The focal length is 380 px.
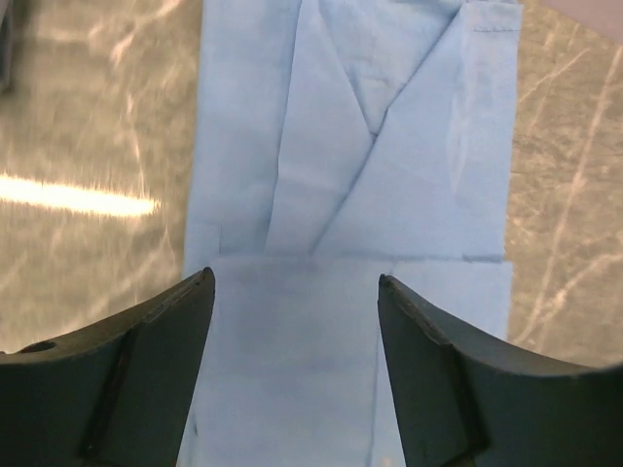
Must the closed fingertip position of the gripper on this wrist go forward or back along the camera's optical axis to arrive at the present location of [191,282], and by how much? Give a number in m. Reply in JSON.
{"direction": "back", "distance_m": 0.022}

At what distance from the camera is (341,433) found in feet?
0.90

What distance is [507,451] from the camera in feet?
0.19

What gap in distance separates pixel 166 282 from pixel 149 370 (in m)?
0.16

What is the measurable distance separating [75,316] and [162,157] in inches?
4.29

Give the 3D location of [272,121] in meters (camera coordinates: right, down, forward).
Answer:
(-0.026, -0.079, 0.263)

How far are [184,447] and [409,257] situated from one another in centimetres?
20.9

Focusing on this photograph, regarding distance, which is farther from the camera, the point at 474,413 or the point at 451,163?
the point at 451,163

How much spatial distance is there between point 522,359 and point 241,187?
21.2 centimetres

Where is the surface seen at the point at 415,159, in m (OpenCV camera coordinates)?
(0.084, -0.062, 0.306)

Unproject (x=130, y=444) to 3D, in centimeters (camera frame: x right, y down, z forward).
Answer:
(-4.0, 4.6, 8.3)

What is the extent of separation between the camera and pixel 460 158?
32.2 cm

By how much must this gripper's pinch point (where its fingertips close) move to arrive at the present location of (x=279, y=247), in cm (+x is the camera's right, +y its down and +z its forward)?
(-1.5, -1.0, 11.8)

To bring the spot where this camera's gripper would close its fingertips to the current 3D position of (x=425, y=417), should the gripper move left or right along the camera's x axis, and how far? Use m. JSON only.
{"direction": "right", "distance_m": 0.033}

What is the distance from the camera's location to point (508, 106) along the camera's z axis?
33.9cm

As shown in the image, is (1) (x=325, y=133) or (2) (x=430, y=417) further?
(1) (x=325, y=133)

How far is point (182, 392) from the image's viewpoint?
11.6 cm

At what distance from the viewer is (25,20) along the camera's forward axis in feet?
0.69

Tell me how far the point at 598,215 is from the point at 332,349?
0.32 meters

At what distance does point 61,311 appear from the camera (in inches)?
8.72

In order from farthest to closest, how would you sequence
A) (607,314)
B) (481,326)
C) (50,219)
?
(607,314), (481,326), (50,219)

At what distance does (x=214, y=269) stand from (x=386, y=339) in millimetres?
148

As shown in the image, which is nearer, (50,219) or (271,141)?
(50,219)

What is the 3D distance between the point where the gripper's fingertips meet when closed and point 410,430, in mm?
67

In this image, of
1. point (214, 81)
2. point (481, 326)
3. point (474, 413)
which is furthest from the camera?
point (481, 326)

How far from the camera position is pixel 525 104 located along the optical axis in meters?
0.35

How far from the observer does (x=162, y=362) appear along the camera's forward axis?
3.91 inches
